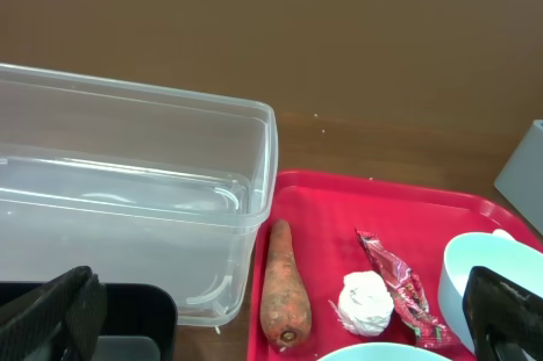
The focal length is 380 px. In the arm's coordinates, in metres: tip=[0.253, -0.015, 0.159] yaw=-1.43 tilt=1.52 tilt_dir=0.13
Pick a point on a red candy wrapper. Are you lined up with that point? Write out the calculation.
Red candy wrapper: pixel (435, 337)
Going straight down, the gripper lands: below the picture
Error right in the picture ≈ 0.136 m
Error up in the picture ≈ 0.101 m
Picture right, in the arm's axes = (cos(yaw), sin(yaw)) = (cos(-1.43), sin(-1.43)) = (0.140, -0.990)
Picture up, in the arm's axes = (-sin(yaw), cos(yaw)) = (0.990, 0.140)
Move = error right * picture right + error up * picture up = 0.136 * (0.140, -0.990) + 0.101 * (0.990, 0.140) = (0.119, -0.121) m
New position = tip + move = (0.253, -0.015) + (0.119, -0.121) = (0.372, -0.136) m
Distance to move = sqrt(0.119^2 + (-0.121)^2) = 0.170 m
Lined up (within 0.02 m)? 0.170 >= 0.02, so no
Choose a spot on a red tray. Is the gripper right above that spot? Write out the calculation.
Red tray: pixel (416, 216)
Going straight down, the gripper lands: below the picture
Error right in the picture ≈ 0.182 m
Error up in the picture ≈ 0.272 m
Picture right, in the arm's axes = (cos(yaw), sin(yaw)) = (cos(-1.43), sin(-1.43)) = (0.140, -0.990)
Picture up, in the arm's axes = (-sin(yaw), cos(yaw)) = (0.990, 0.140)
Move = error right * picture right + error up * picture up = 0.182 * (0.140, -0.990) + 0.272 * (0.990, 0.140) = (0.295, -0.142) m
New position = tip + move = (0.253, -0.015) + (0.295, -0.142) = (0.548, -0.157) m
Distance to move = sqrt(0.295^2 + (-0.142)^2) = 0.327 m
Lined up (within 0.02 m)? 0.327 >= 0.02, so no
